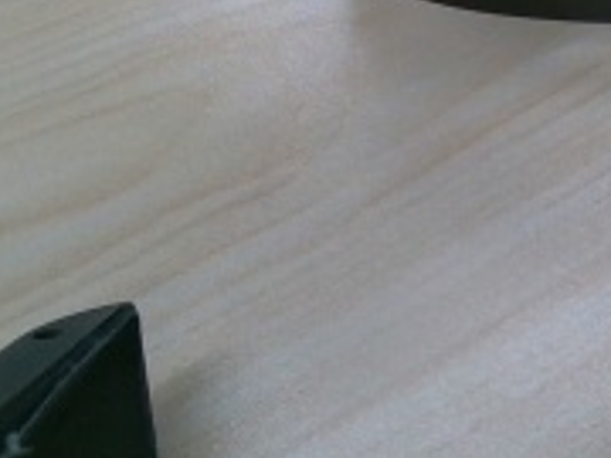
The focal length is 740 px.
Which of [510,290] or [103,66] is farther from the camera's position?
[103,66]

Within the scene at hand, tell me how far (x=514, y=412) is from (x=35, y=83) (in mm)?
97

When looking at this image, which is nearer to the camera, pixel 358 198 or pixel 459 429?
pixel 459 429

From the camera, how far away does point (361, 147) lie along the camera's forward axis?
0.393 ft

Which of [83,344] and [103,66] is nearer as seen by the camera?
[83,344]

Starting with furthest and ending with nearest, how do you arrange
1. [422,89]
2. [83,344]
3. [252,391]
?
[422,89], [252,391], [83,344]

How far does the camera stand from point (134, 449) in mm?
85

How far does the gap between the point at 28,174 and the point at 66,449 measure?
6.4 cm

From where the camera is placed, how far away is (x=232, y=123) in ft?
0.41

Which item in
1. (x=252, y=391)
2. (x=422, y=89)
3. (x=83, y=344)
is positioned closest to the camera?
(x=83, y=344)

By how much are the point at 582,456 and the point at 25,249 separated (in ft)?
0.28

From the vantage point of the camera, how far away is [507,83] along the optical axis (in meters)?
0.12

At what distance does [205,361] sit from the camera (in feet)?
0.34

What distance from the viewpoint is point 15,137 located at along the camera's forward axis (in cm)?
13.0

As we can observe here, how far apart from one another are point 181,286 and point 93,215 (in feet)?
0.06

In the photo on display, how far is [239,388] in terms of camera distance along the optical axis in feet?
0.33

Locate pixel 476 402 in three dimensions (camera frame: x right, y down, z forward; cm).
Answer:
(2.3, 2.3, 9.5)

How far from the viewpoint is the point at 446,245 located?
10.8cm

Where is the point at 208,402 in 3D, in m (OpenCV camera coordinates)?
(-0.013, 0.023, 0.101)

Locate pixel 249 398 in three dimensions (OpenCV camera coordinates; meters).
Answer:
(-0.007, 0.023, 0.100)

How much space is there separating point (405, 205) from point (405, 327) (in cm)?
2.0

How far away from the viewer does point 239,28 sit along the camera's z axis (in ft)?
0.45
